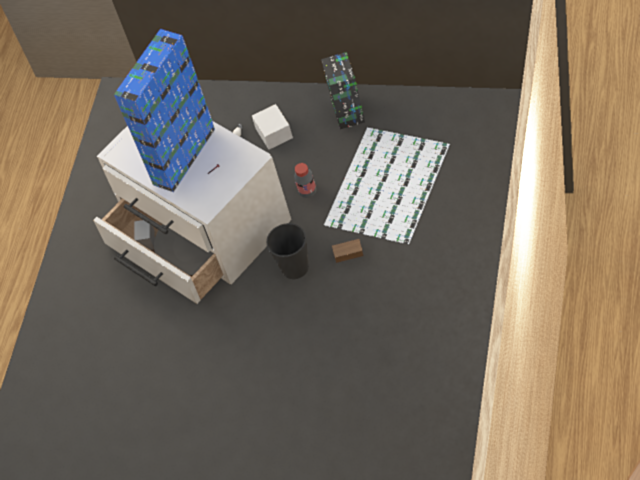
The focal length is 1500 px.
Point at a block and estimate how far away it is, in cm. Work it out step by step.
Location: (347, 250)
Opposite edges: (334, 254), (360, 247)
Apparent span = sqrt((360 - 334)^2 + (254 - 247)^2) = 27 px
True span ≈ 6.2 cm
Distance from the camera = focal length * true span / apparent span = 1500 * 6.2 / 27 = 344.4 cm
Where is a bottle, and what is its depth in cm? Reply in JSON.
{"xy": [304, 181], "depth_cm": 349.6}
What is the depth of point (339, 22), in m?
3.861
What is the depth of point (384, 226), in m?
3.463
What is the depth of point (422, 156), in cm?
356.0
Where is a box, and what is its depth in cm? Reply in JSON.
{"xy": [165, 110], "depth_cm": 316.8}
